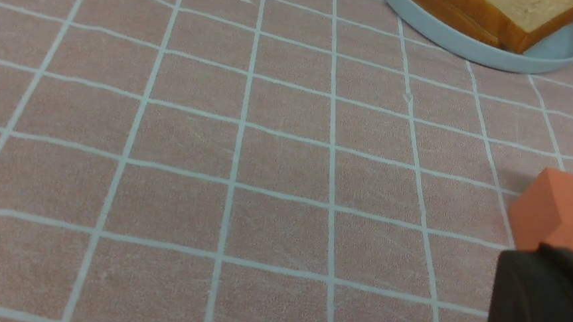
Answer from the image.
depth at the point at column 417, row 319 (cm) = 28.5
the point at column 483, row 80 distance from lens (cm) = 42.6
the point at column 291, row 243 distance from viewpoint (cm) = 28.8
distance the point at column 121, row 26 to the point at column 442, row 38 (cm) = 21.7
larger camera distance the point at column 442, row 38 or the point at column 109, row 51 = point at column 442, row 38
